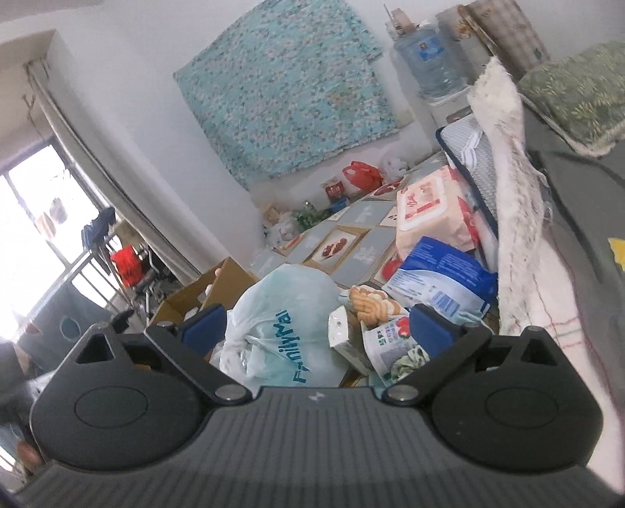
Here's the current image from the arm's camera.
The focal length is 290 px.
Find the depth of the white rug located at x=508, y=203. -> 26 cm
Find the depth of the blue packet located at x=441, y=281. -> 29 cm
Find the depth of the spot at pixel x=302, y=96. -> 168 cm
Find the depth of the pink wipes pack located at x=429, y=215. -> 38 cm
